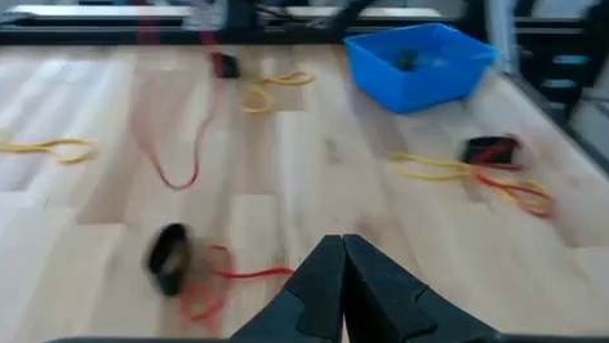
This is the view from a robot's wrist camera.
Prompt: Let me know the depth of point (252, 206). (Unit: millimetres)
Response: Close to 354 millimetres.

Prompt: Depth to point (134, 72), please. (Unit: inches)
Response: Somewhere near 21.6 inches.

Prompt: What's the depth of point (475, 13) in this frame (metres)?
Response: About 0.632 metres from the camera.

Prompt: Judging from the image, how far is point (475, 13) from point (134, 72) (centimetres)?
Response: Straight line: 49.8 centimetres.

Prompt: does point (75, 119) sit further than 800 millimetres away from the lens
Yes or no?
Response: No.

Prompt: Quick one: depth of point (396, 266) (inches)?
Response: Somewhere near 3.3 inches.

